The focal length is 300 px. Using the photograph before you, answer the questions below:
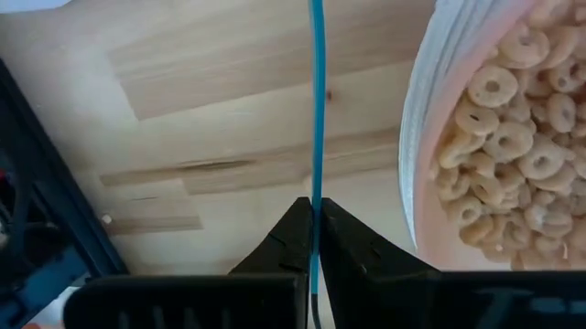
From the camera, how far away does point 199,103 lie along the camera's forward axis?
17.9 cm

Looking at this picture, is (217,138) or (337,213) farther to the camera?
(217,138)

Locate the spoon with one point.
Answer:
[315, 109]

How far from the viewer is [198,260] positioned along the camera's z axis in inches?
9.19

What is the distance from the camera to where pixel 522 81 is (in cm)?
12.9

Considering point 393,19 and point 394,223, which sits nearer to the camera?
point 393,19

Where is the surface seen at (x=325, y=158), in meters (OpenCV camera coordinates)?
(0.020, -0.003, 0.179)

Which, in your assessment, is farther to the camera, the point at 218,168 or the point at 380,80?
the point at 218,168

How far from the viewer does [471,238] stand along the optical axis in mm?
156

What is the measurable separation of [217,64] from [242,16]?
0.03 meters

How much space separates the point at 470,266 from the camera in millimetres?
155

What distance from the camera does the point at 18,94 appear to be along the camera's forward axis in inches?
7.75

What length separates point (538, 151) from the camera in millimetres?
128

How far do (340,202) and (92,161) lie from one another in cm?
17.8

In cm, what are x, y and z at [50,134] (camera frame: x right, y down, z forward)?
(-17.1, -2.1, 20.8)

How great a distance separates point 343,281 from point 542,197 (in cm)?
12.6

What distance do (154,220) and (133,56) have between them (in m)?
0.12

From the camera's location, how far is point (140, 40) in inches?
6.66
